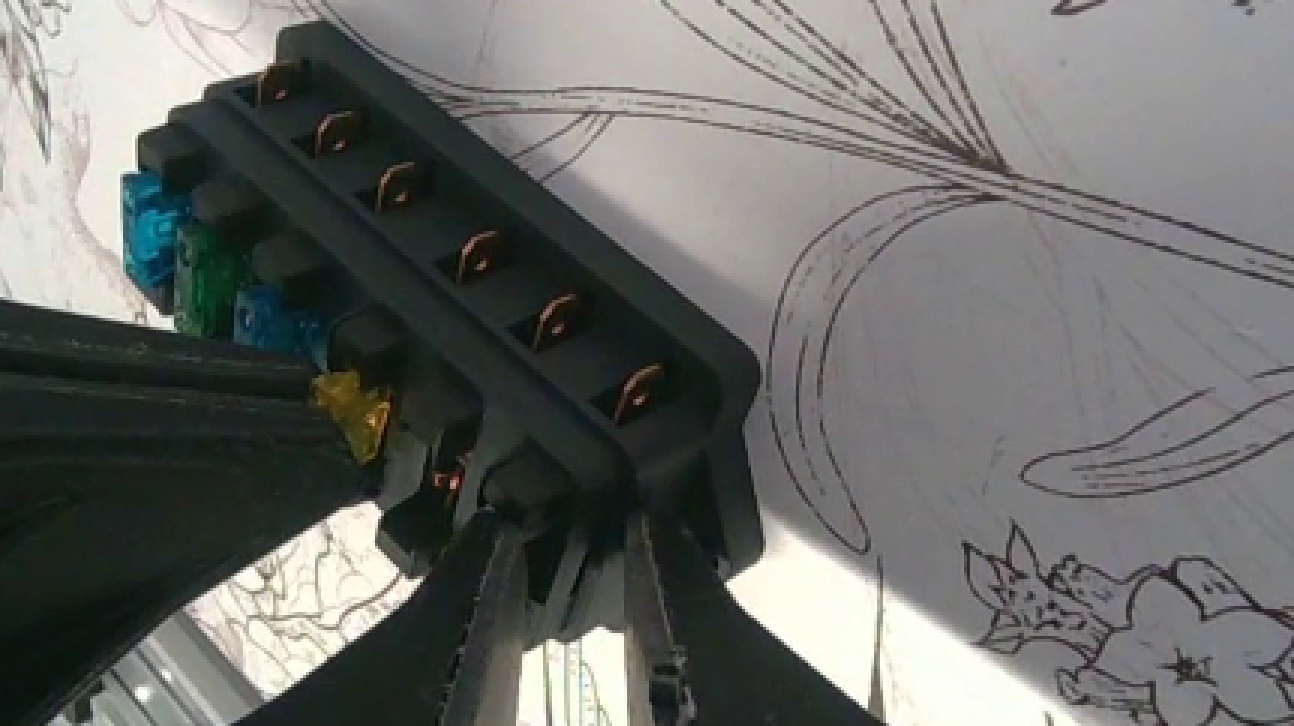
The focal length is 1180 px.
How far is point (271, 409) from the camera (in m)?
0.141
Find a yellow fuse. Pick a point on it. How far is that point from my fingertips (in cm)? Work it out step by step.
Where the fingertips would meet: pixel (543, 536), depth ≈ 14.9 cm
Yellow fuse: pixel (361, 409), depth ≈ 15.2 cm
Ahead = object depth - fingertip depth = 15.2 - 14.9 = 0.3 cm
Right of the fingertips ≈ -2.4 cm
Down from the fingertips ≈ -1.6 cm
Total distance = sqrt(ahead^2 + right^2 + down^2) = sqrt(0.3^2 + (-2.4)^2 + (-1.6)^2) = 2.9 cm
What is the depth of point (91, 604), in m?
0.137
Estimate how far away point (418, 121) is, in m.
0.168
